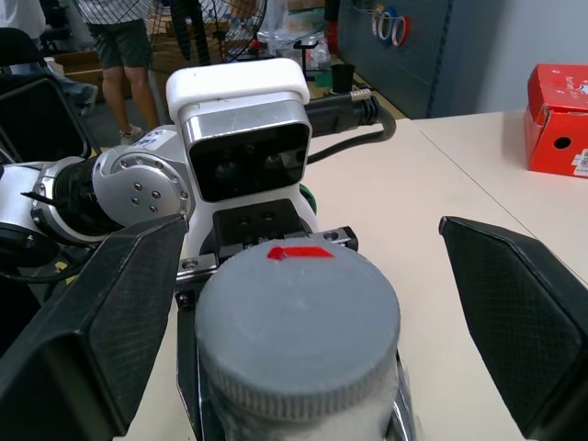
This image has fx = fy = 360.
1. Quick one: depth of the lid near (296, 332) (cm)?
6.8
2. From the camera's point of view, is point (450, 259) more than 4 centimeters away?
Yes
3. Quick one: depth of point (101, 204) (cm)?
23.0
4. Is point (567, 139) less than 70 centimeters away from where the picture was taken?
Yes
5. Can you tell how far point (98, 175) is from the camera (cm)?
22.3
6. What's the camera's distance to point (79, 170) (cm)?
24.2
